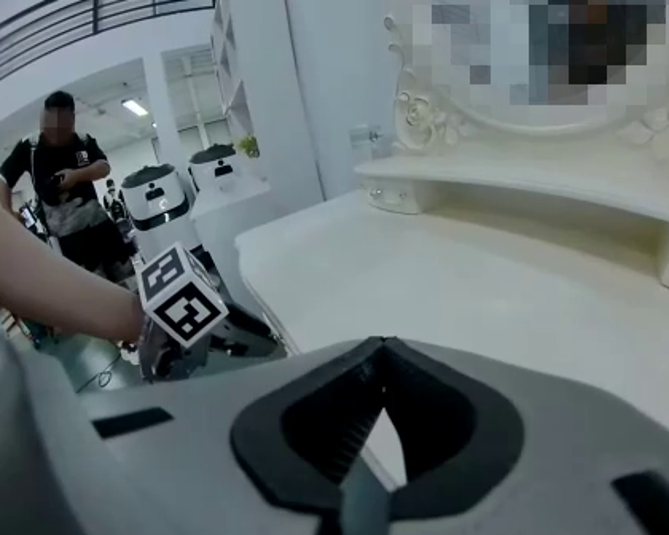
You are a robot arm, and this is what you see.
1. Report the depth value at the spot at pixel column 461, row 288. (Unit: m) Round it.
Roughly 0.24 m
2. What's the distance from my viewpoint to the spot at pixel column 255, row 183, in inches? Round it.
Roughly 50 in
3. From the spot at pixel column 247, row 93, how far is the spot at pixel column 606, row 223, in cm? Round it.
Roughly 120 cm
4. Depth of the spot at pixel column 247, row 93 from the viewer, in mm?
Roughly 837 mm
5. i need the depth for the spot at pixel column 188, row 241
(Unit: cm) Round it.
Roughly 224 cm
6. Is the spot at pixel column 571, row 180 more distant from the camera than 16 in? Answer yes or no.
No
